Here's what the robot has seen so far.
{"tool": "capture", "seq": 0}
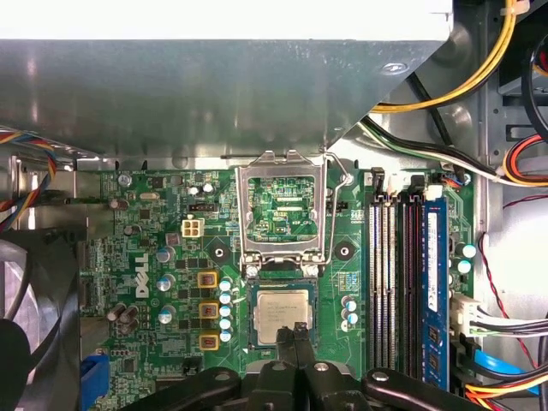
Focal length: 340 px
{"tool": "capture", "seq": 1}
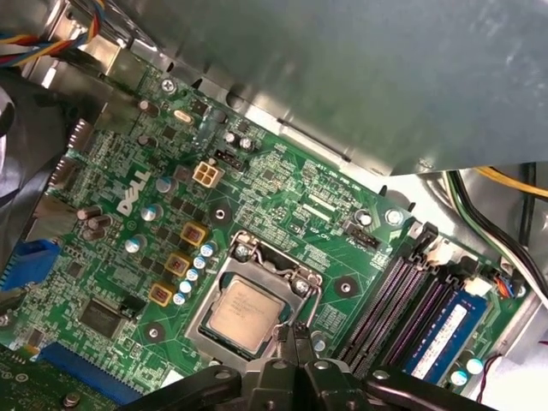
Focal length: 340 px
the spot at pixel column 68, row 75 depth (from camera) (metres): 0.143
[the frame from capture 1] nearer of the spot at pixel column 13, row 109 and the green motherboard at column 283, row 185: spot at pixel column 13, row 109
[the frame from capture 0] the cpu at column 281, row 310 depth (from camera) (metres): 0.198
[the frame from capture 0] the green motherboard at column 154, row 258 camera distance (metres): 0.202
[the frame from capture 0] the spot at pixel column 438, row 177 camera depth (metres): 0.199
